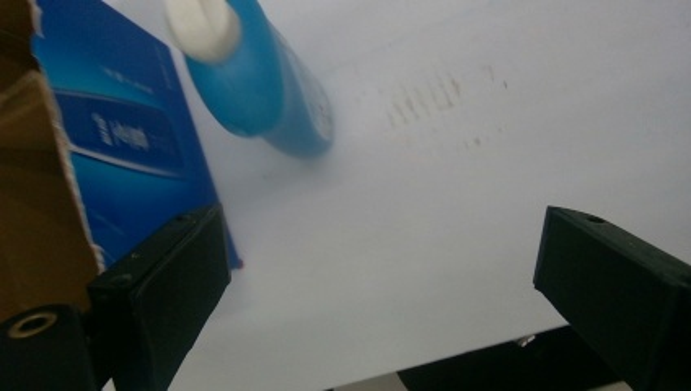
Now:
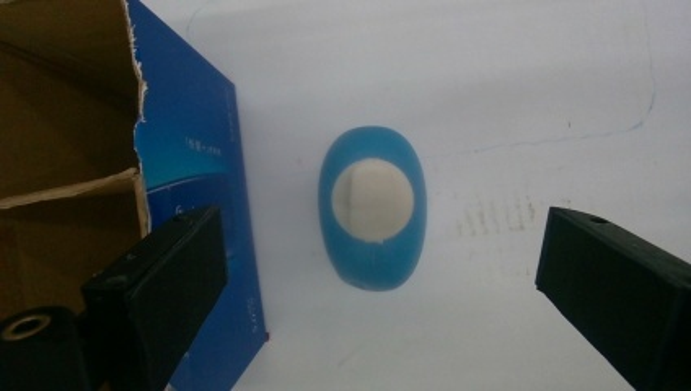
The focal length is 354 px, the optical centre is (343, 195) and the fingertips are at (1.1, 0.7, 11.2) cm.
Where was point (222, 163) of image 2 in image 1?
[156, 101]
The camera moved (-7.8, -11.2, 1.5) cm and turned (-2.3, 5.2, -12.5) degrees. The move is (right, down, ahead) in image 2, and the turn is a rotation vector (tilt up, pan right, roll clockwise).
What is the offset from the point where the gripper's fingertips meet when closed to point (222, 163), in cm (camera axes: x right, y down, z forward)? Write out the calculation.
In image 1: (156, 101)
Lens distortion: small
Without the rotation = (156, 101) rotated by (2.3, -5.2, 12.5) degrees = (139, 36)
Parallax in y = 36 - 163 = -127 px
Pixels from centre = 36 - 195 = -159 px
Depth = (focal length × move down - pixels from centre × move ahead) / parallax = (354 × (-11.2) - (-159) × 1.5) / (-127) = (-3964.8 - (-238.5)) / (-127) = -3726.3 / (-127) = 29.3 cm
Right of the camera = (x - centre x) × depth / focal length = (222 - 343) × 29.3 / 354 = -10.0 cm
Down from the camera = (y - centre y) × depth / focal length = (163 - 195) × 29.3 / 354 = -2.6 cm
From the fingertips = (right, down, depth) - fingertips = (-10.0, -2.6, 29.3) - (1.1, 0.7, 11.2) = (-11.1, -3.3, 18.1) cm
Would closing now pinch that exact spot? no
